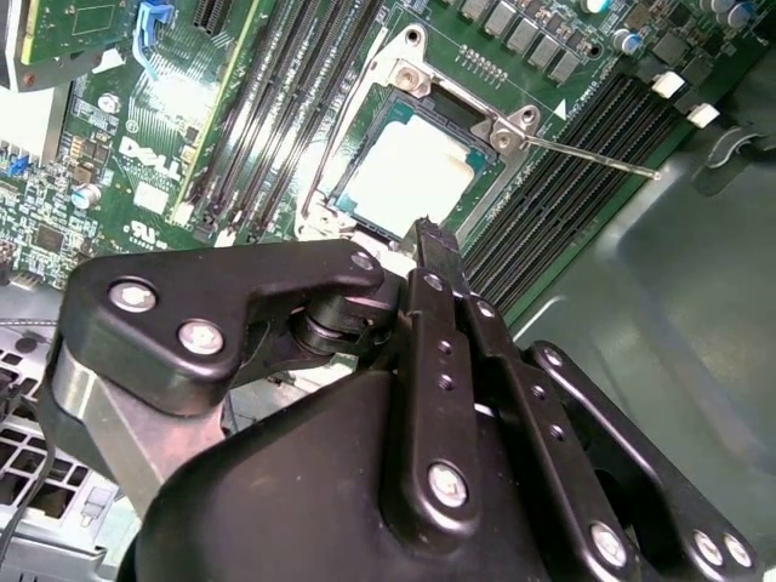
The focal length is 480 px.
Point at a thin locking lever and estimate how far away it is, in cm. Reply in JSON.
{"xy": [593, 155], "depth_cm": 19.9}
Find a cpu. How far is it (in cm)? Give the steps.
Pixel: (406, 171)
Opposite edges: (380, 225), (442, 132)
Apparent size = √((442 − 380)² + (225 − 132)²) = 112 px
Actual size ≈ 4.7 cm
Distance from the camera = focal length × actual size ÷ apparent size = 480 × 4.7 ÷ 112 = 20.1 cm
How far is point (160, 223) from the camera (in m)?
0.221
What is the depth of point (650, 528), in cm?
8.8
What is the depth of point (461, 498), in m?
0.064
